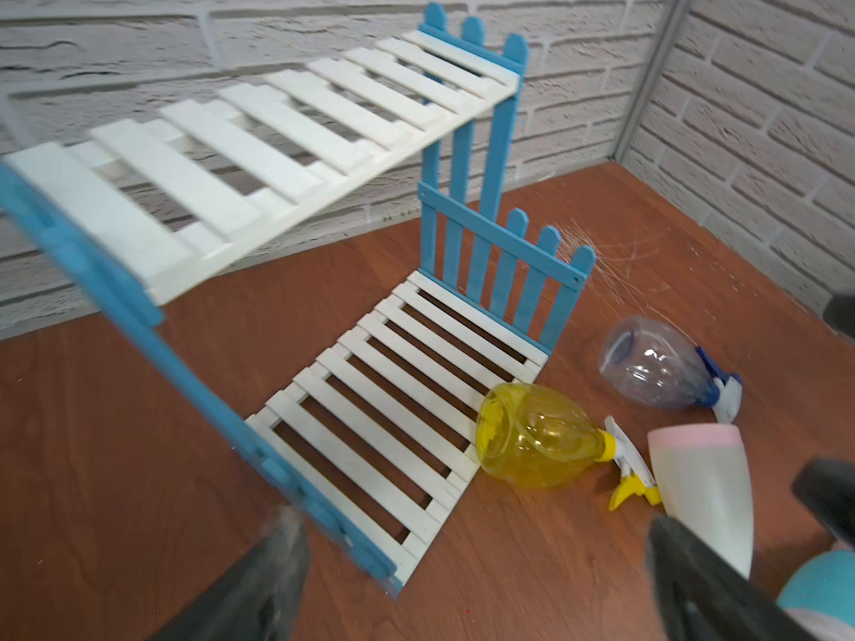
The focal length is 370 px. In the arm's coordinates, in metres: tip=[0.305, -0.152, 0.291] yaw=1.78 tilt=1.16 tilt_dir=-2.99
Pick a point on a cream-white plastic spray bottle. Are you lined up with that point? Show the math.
Cream-white plastic spray bottle: at (703, 485)
Spot straight below the gripper: (440, 611)
Error right in the image ≈ 0.241 m
Error up in the image ≈ 0.088 m
Image right, in the arm's axes = (cos(yaw), sin(yaw)) = (cos(1.78), sin(1.78)) = (-0.208, 0.978)
Image up, in the arm's axes = (-sin(yaw), cos(yaw)) = (-0.978, -0.208)
Move = error right * image right + error up * image up = 0.241 * (-0.208, 0.978) + 0.088 * (-0.978, -0.208) = (-0.136, 0.217) m
New position = tip + move = (0.305, -0.152) + (-0.136, 0.217) = (0.169, 0.065) m
Length of the move = sqrt((-0.136)^2 + 0.217^2) = 0.256 m
Lined up (within 0.02 m)? 0.256 >= 0.02, so no
